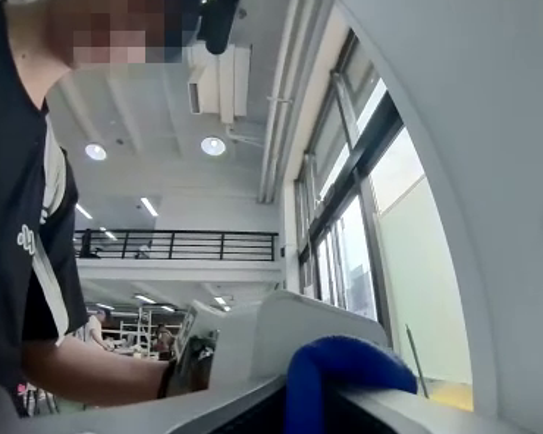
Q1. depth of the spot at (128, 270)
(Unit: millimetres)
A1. 4484 mm

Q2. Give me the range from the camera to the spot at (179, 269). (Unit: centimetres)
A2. 468.0 cm

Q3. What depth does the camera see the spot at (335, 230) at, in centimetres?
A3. 247.0 cm

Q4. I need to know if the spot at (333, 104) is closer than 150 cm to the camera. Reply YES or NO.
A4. NO

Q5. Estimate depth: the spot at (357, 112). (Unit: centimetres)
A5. 232.6 cm

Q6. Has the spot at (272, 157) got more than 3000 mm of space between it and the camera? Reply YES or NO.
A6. YES

